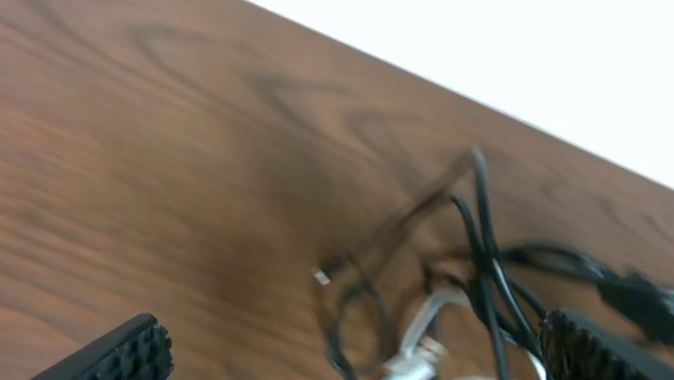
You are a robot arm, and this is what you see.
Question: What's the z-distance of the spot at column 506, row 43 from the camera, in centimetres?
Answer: 44.1 centimetres

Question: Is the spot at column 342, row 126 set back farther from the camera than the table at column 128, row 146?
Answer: Yes

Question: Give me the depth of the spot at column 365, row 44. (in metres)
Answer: 0.473 metres

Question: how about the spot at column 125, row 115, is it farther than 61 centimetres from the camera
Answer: No

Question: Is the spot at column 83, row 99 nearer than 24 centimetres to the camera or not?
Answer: No

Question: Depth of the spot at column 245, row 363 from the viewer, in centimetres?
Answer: 28.9 centimetres

